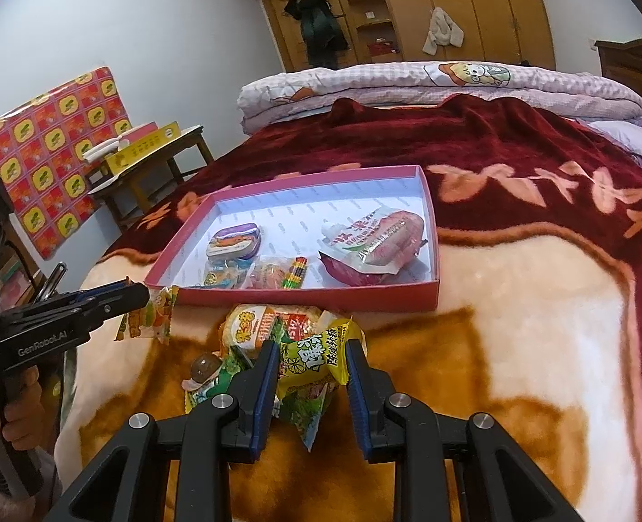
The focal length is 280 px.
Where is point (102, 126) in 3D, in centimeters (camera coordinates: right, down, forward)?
(-119.5, -76.9, 106.3)

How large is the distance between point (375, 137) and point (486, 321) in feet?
1.532

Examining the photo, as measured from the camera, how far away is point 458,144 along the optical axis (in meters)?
0.426

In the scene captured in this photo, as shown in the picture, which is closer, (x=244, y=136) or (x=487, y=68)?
(x=487, y=68)

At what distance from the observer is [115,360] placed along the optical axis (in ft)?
0.742

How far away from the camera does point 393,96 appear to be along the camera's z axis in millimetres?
868

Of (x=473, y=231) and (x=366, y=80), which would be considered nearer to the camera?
(x=473, y=231)

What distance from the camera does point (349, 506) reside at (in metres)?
0.108

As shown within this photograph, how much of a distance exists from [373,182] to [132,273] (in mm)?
360

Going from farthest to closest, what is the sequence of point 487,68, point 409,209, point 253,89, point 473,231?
point 253,89, point 487,68, point 409,209, point 473,231

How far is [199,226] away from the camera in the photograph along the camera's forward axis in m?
0.344

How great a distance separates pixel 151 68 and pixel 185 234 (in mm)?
1854

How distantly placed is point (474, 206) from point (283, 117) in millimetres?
996

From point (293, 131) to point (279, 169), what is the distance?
1.239 ft

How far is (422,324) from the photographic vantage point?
0.185 metres

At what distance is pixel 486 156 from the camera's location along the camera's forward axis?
14.32 inches

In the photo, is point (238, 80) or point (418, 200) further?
point (238, 80)

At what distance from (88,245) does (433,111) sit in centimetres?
159.6

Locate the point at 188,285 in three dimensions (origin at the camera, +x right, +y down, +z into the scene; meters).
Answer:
(-0.143, 0.025, 0.279)

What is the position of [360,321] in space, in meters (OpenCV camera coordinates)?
(0.029, 0.044, 0.199)

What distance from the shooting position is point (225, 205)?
0.375m

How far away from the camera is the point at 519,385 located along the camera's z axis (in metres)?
0.129

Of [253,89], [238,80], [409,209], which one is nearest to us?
[409,209]
